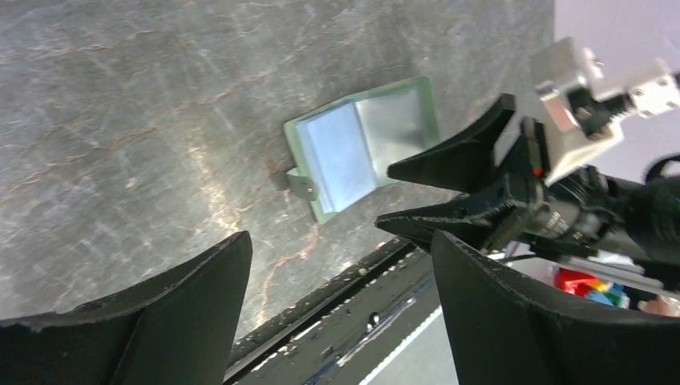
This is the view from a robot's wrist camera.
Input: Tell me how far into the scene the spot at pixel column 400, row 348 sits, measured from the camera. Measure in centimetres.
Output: 46.1 centimetres
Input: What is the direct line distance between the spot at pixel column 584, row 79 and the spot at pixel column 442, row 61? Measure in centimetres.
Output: 28.0 centimetres
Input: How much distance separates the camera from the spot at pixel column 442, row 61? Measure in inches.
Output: 17.0 inches
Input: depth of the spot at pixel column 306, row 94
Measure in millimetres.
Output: 313 millimetres
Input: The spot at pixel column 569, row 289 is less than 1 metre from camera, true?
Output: yes
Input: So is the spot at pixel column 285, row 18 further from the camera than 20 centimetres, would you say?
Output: yes
